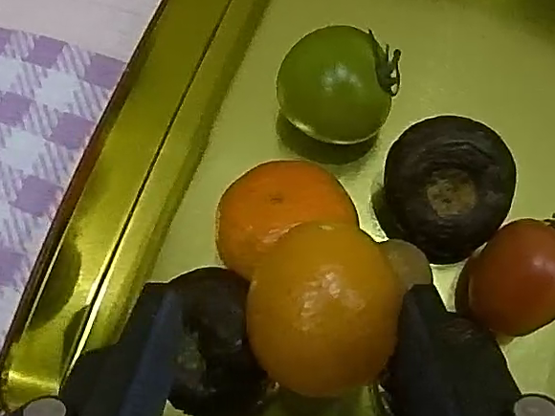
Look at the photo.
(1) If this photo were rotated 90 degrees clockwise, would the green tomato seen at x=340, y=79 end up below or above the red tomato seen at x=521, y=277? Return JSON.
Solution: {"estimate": "above"}
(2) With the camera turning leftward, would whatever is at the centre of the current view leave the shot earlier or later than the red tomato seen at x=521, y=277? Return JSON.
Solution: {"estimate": "later"}
